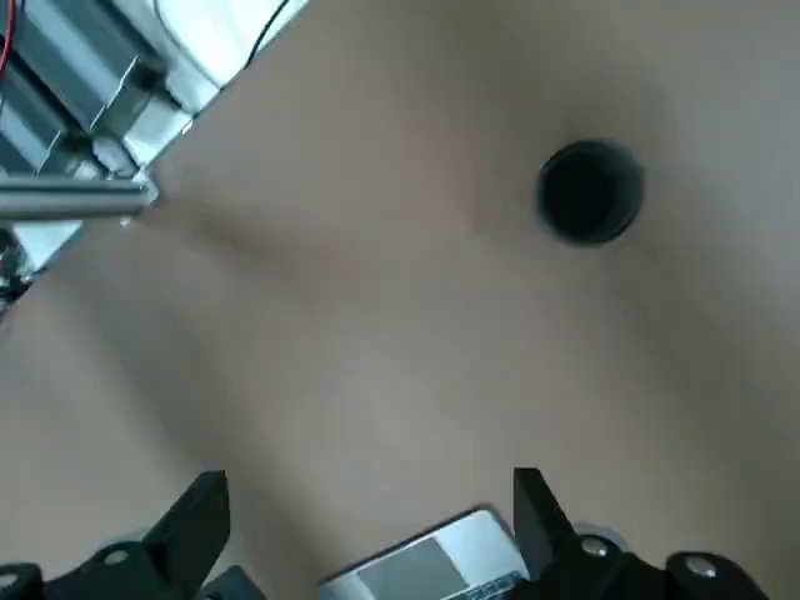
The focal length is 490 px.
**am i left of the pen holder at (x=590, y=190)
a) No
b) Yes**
b)

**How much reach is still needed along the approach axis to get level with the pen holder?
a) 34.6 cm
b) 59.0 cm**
a)

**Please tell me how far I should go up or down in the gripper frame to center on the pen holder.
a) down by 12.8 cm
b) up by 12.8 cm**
b)

